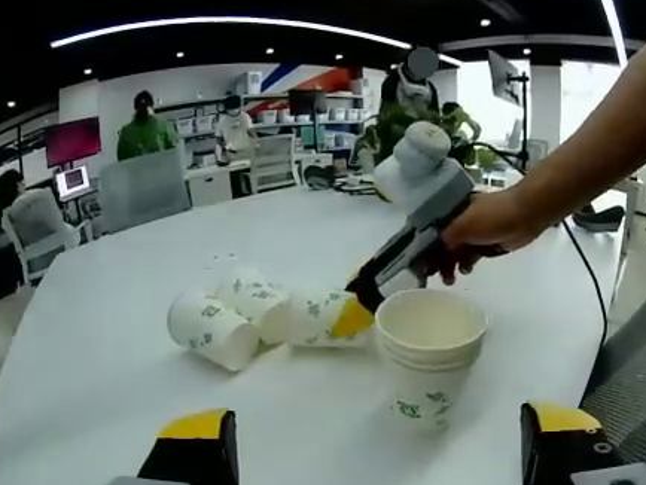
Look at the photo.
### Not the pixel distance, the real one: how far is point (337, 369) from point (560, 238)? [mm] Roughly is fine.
593

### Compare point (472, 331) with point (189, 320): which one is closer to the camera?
point (472, 331)

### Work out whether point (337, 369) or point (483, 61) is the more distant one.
point (483, 61)

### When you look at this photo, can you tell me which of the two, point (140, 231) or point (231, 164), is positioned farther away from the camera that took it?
point (231, 164)

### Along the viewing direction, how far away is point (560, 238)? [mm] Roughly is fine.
556

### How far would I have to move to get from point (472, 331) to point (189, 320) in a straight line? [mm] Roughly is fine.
264

